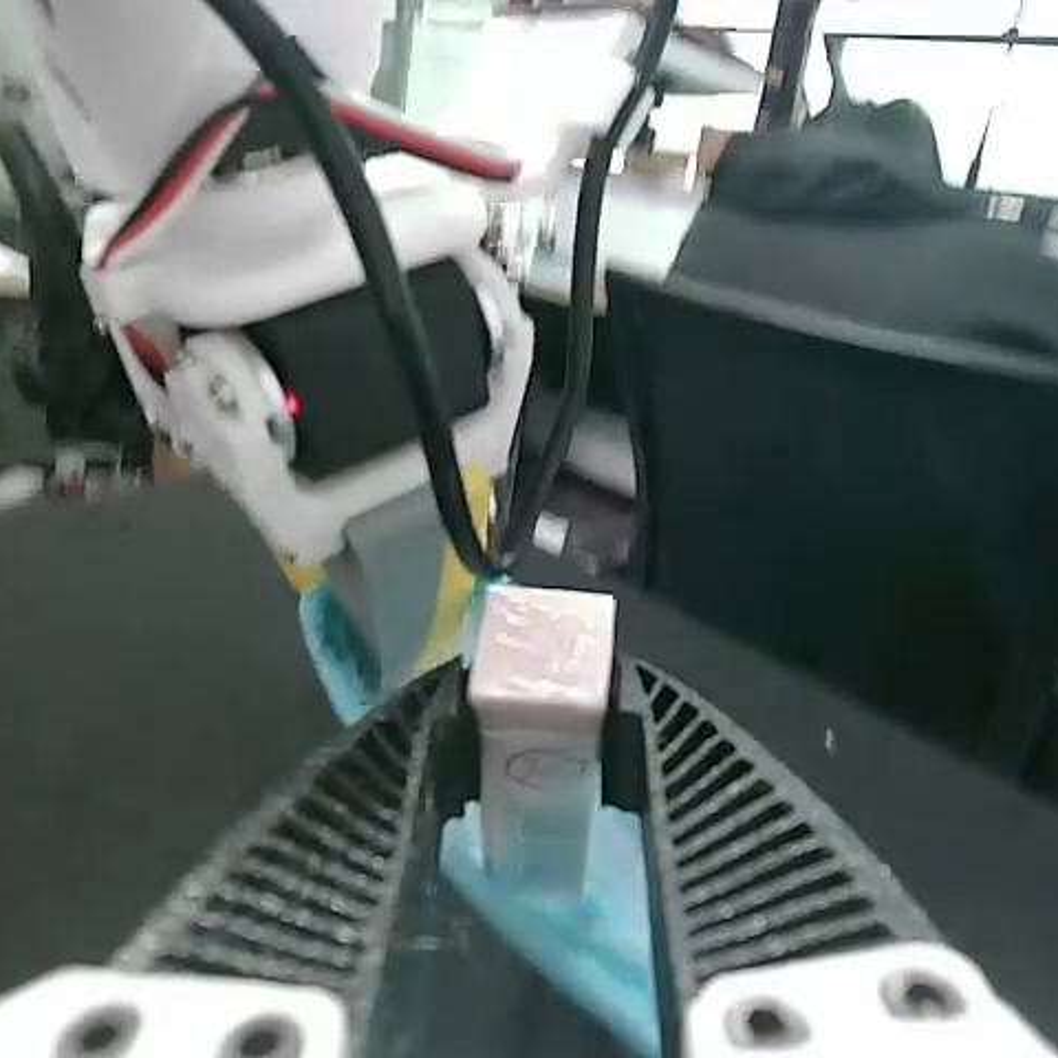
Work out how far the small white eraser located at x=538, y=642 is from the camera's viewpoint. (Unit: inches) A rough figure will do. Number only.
5
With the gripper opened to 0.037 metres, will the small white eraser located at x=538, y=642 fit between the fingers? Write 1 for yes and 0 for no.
1
